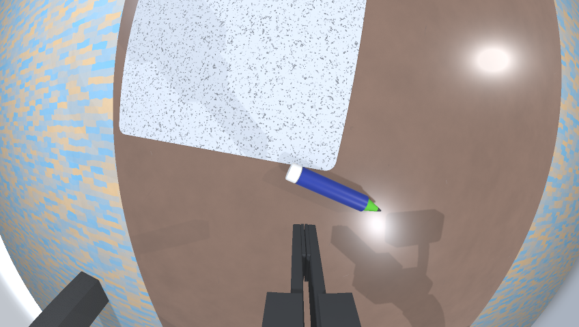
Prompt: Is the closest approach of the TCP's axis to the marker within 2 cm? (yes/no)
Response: no

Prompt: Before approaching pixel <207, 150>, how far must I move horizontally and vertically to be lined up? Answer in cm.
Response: 9.8 cm to the left and 5.3 cm up

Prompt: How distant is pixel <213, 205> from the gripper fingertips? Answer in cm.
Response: 12.4 cm

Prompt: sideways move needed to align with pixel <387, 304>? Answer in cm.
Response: 14.0 cm to the right

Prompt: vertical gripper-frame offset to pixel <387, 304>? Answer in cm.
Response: 18.7 cm down

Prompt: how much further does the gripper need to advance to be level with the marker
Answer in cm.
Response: 5.4 cm

